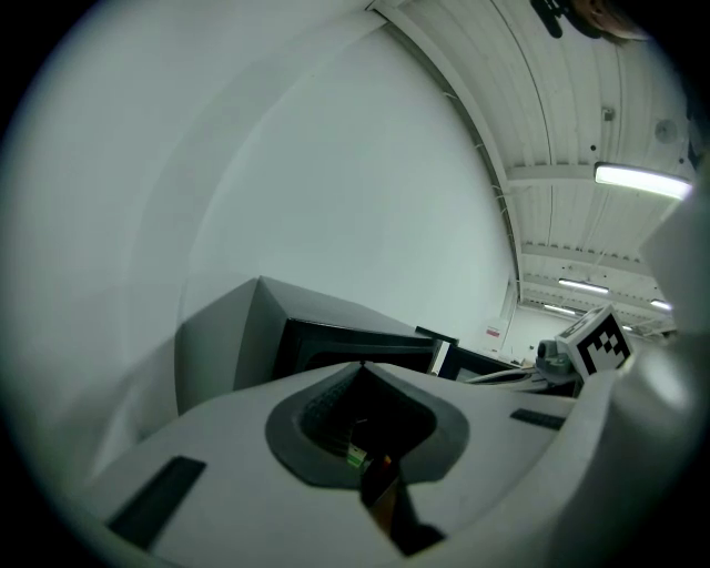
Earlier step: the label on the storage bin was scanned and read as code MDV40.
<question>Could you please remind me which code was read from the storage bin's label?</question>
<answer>MDV40</answer>
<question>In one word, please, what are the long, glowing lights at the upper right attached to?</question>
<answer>Ceiling</answer>
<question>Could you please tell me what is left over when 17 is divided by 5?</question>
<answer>A remainder of 2</answer>
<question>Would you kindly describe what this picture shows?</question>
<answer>A fisheye view of a white-walled indoor space shows a pale surface with a dark-rimmed opening, a boxy object with a dark front, a cube with a black-and-white pattern, and lights on the ceiling.</answer>
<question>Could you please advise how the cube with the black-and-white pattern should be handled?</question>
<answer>Gently, keeping the pattern uncovered</answer>
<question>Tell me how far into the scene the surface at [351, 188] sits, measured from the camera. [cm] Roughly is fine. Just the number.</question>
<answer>54</answer>
